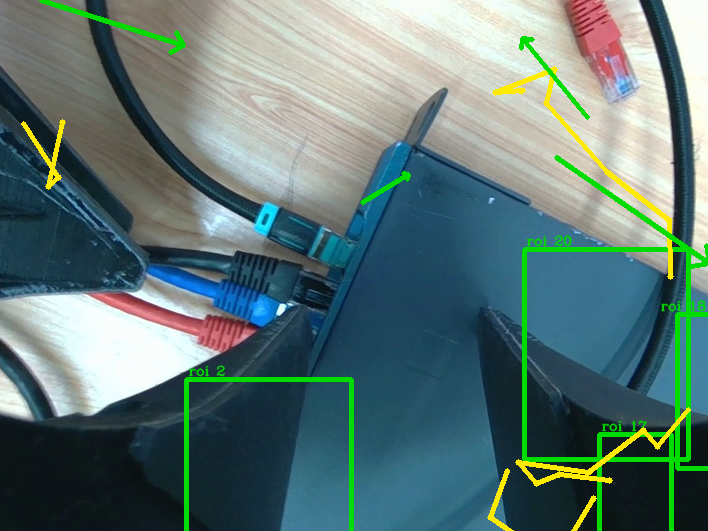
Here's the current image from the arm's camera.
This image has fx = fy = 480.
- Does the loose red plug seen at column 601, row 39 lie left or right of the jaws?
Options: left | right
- right
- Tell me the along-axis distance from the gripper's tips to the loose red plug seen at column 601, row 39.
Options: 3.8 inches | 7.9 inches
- 3.8 inches
